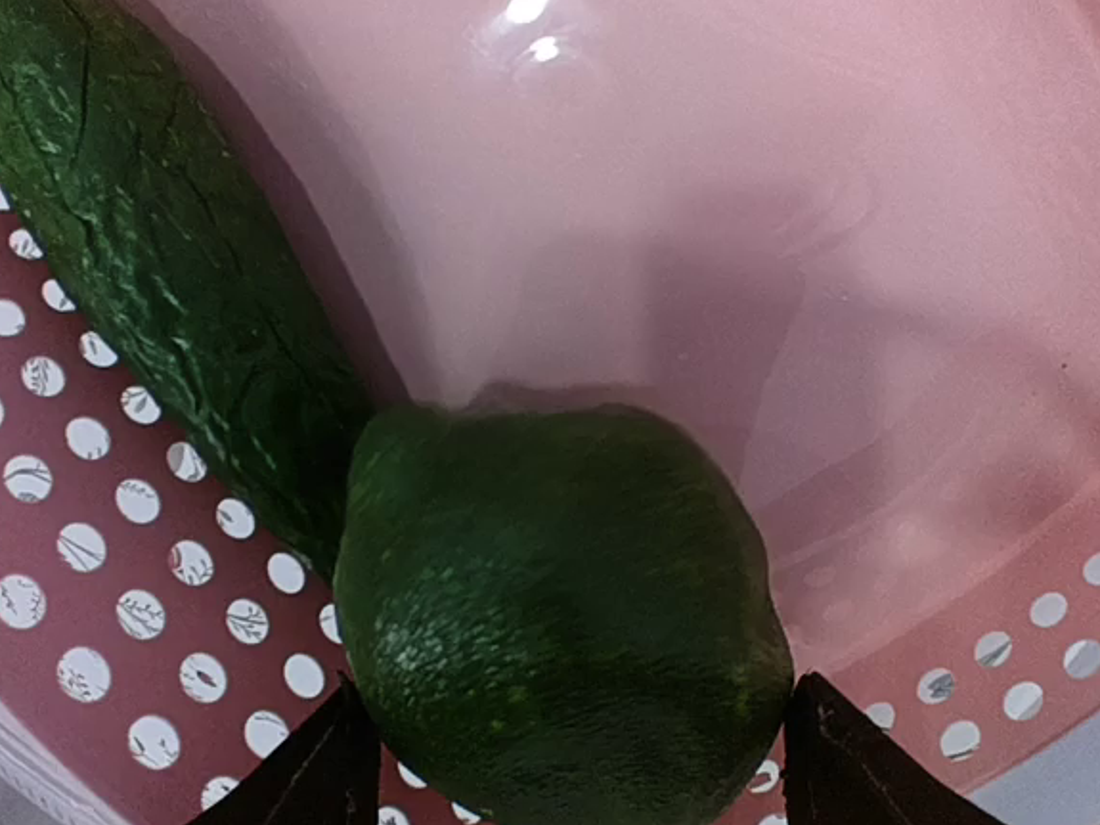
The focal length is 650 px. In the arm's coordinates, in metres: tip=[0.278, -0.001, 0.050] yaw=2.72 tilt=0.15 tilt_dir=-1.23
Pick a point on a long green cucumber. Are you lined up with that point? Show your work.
Long green cucumber: at (161, 238)
Going straight down, the gripper lands at: (579, 712)
Error right in the picture: about -0.062 m
Error up in the picture: about 0.075 m
Picture right, in the arm's axes = (cos(yaw), sin(yaw)) = (cos(2.72), sin(2.72)) = (-0.912, 0.409)
Picture up, in the arm's axes = (-sin(yaw), cos(yaw)) = (-0.409, -0.912)
Move = error right * picture right + error up * picture up = -0.062 * (-0.912, 0.409) + 0.075 * (-0.409, -0.912) = (0.026, -0.094) m
Target = tip + move = (0.278, -0.001) + (0.026, -0.094) = (0.304, -0.095) m
Length of the move = sqrt(0.026^2 + (-0.094)^2) = 0.098 m
Lined up (within 0.02 m)? 0.098 >= 0.02, so no
